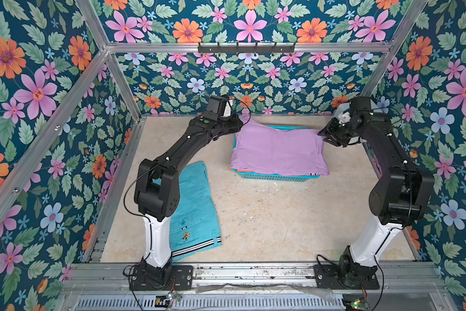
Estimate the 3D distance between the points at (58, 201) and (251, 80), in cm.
89.0
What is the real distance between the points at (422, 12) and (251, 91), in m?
0.719
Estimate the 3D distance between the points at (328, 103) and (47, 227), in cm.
127.6
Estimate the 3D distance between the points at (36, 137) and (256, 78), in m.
0.856
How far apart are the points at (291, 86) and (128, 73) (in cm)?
78.3
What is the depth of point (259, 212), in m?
0.898
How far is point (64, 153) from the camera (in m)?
0.763
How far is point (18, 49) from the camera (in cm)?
59.6
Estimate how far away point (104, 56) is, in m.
0.950
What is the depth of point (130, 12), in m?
0.853
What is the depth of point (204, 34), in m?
0.925
